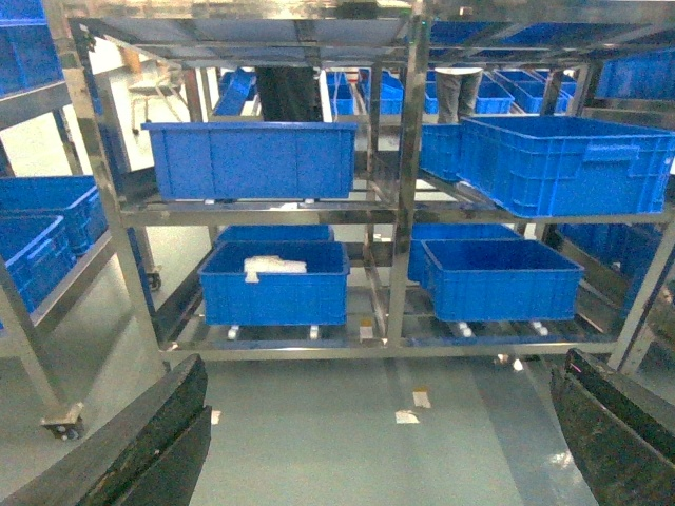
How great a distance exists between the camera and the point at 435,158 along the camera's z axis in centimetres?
140.8

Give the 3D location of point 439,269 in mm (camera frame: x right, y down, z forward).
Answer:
(268, 19, 1257)

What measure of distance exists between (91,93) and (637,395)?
3.350 ft

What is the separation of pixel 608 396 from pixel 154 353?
123.3 cm

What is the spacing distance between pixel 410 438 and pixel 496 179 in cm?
77.4

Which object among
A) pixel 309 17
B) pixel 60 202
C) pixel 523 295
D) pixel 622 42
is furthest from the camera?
pixel 60 202

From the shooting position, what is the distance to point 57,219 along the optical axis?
48.56 inches

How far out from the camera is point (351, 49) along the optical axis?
43.50 inches

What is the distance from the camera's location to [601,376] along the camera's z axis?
0.284ft

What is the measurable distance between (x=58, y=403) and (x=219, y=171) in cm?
78.7

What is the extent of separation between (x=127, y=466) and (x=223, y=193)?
982mm

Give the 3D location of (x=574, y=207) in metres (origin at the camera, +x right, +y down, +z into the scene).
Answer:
(0.466, -0.115, 0.876)

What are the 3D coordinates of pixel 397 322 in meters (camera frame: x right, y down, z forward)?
(0.129, 0.158, 1.133)

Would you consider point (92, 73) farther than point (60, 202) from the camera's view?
No

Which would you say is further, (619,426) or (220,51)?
(220,51)

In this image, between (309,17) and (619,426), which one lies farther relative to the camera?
(309,17)

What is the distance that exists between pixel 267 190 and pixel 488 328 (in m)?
0.889

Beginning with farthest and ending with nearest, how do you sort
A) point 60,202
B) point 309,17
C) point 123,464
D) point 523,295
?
point 60,202 → point 523,295 → point 309,17 → point 123,464

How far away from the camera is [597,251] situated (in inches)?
64.03

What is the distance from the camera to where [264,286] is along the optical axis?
3.960 feet

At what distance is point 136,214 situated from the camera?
95.2 cm

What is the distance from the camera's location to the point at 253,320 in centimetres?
125.4

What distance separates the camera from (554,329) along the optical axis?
1.327 meters
